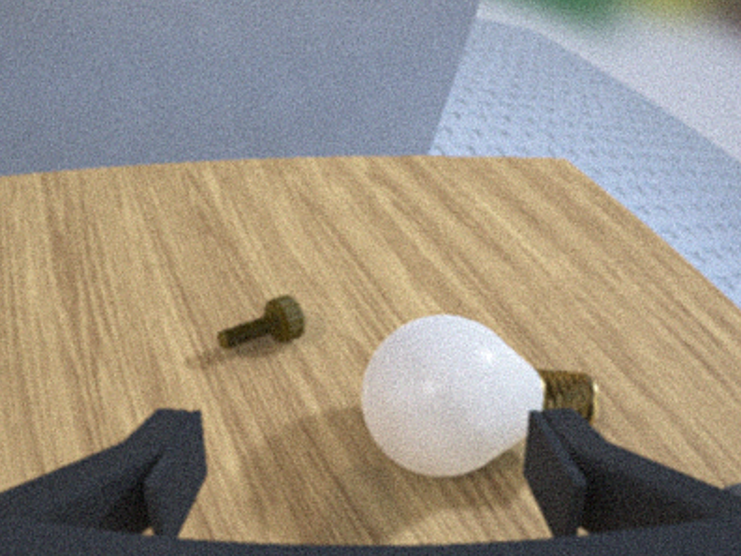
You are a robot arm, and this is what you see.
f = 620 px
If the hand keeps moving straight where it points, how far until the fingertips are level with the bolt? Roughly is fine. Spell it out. one hundred twenty-two millimetres
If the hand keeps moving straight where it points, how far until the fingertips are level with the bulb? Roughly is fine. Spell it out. fifty-nine millimetres
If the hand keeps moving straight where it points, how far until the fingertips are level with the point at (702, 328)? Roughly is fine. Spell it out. two hundred twenty-seven millimetres
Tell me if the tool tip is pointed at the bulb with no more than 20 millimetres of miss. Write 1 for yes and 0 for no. 0
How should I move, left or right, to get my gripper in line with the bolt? left
